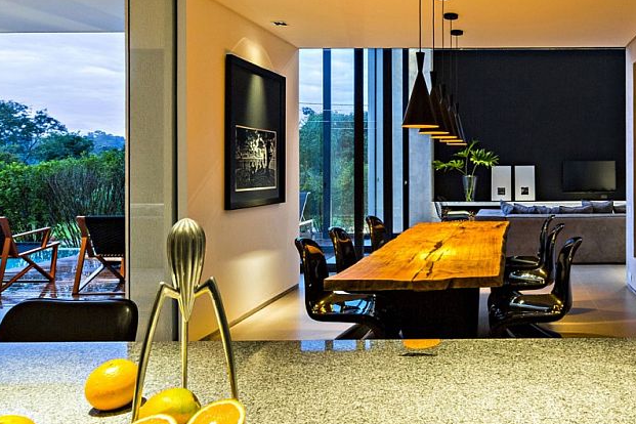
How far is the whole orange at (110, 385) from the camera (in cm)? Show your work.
Endpoints: (84, 384), (135, 384)
Real size: about 8.2 cm
Size in the image = 135 - 84 = 51 px
Focal length: about 660 px
Distance = focal length * real size / size in the image = 660 * 8.2 / 51 = 106.1 cm
